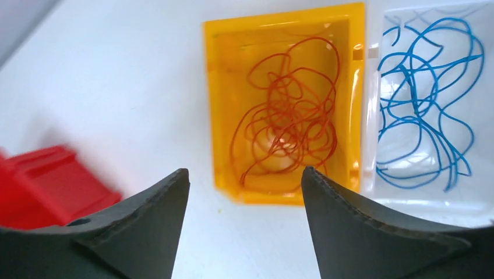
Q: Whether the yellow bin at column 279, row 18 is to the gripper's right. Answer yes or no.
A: yes
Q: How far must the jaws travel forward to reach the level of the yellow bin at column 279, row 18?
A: Approx. 0.11 m.
